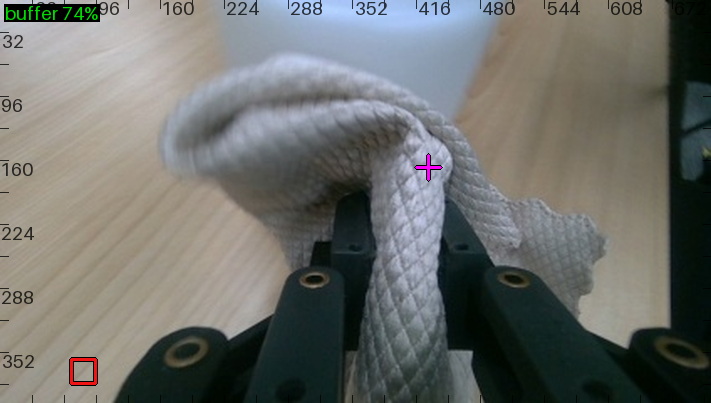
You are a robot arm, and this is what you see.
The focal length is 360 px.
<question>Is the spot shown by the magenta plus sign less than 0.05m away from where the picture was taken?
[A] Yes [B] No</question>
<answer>B</answer>
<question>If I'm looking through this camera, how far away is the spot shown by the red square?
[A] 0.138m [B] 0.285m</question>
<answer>A</answer>
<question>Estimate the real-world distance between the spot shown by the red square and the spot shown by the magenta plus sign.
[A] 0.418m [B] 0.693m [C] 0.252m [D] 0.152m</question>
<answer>D</answer>
